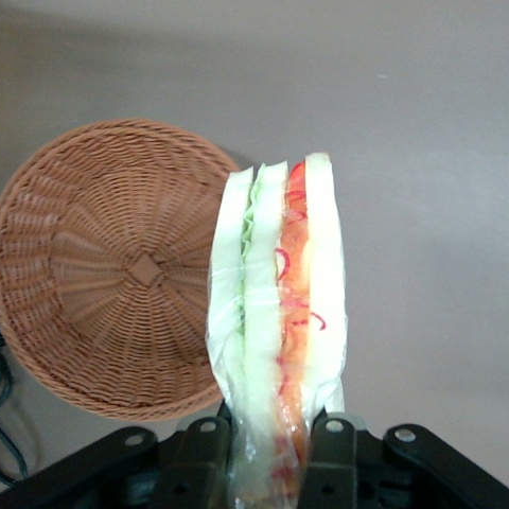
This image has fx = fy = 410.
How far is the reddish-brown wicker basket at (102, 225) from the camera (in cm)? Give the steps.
Physical size ≈ 28.5 cm
Opposite edges: (95, 411), (118, 119)
Size in pixels = √((118 − 95)² + (411 − 119)²) = 293 px
Depth = focal length × physical size / size in pixels = 410 × 28.5 / 293 = 39.9 cm
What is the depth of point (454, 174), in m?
0.423
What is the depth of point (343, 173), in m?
0.428
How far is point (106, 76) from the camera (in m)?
0.427
